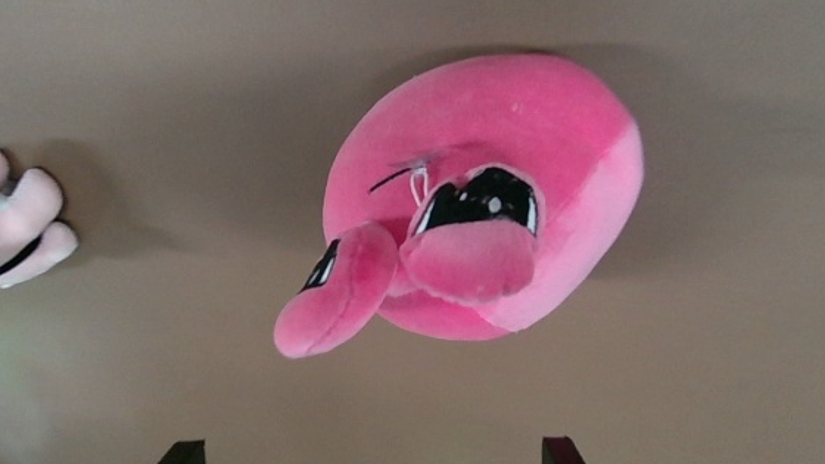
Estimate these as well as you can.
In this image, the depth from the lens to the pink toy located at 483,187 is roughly 0.210 meters.
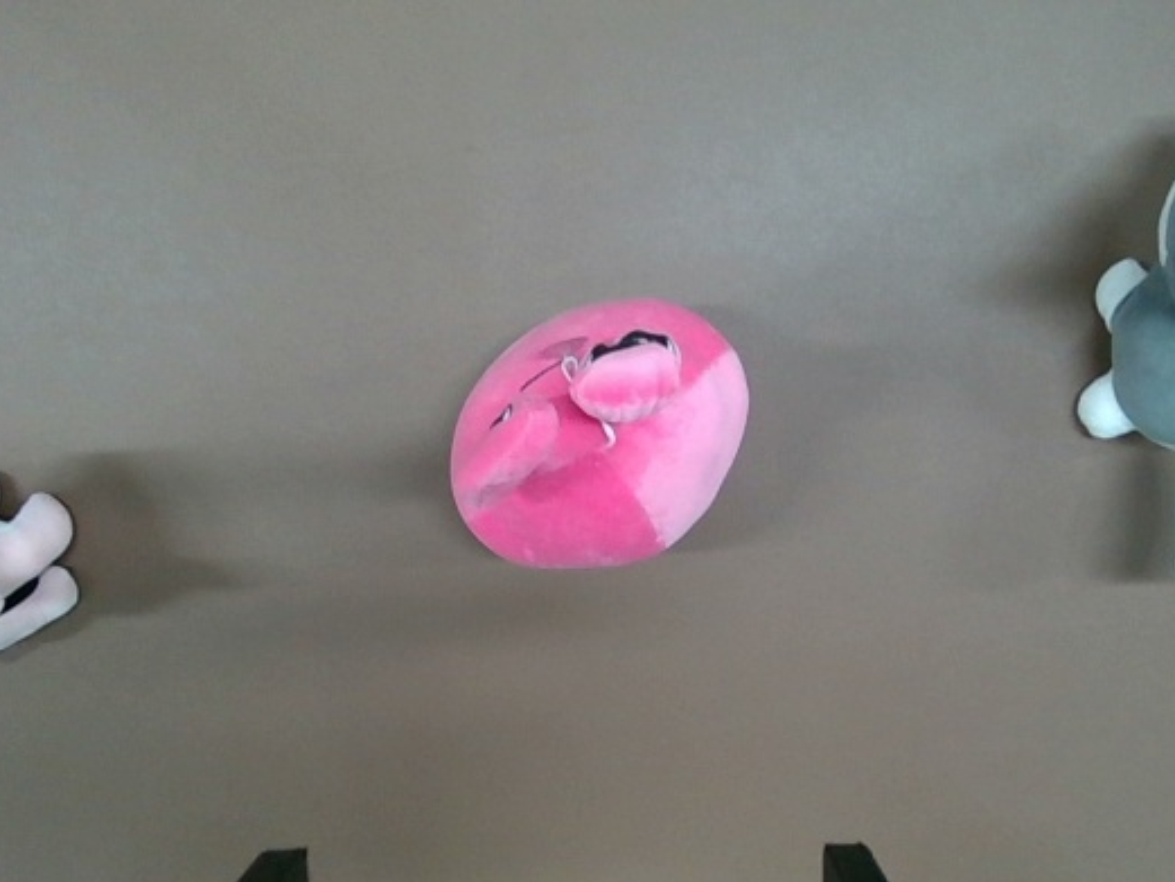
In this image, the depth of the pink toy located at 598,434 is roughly 0.436 meters.
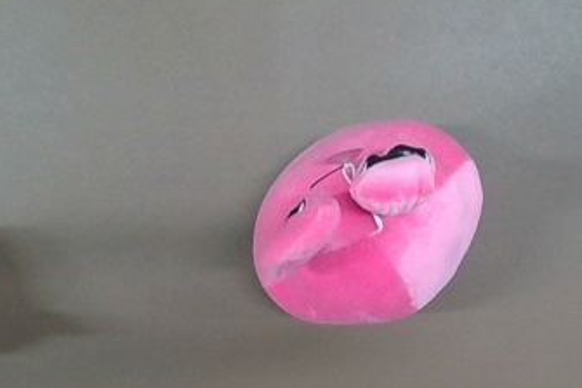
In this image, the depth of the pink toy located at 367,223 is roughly 0.439 meters.
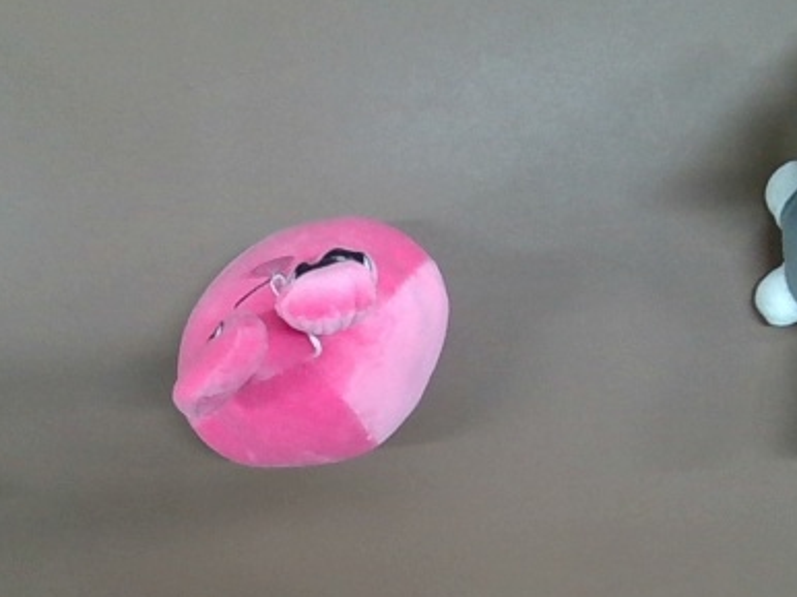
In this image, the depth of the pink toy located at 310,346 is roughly 0.436 meters.
